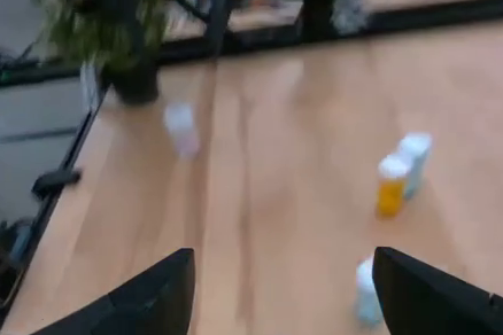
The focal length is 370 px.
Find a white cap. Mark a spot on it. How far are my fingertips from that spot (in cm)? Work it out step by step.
Where the fingertips would meet: at (283, 261), depth ≈ 10.9 cm
White cap: at (395, 166), depth ≈ 32.2 cm
Ahead = object depth − fingertip depth = 32.2 − 10.9 = 21.3 cm
Right of the fingertips ≈ 11.8 cm
Down from the fingertips ≈ -4.6 cm
Straight-line distance = √(ahead² + right² + down²) = √(21.3² + 11.8² + (-4.6)²) = 24.8 cm
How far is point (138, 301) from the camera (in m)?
0.07
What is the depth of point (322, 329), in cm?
29.7
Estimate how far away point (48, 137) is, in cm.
208.0
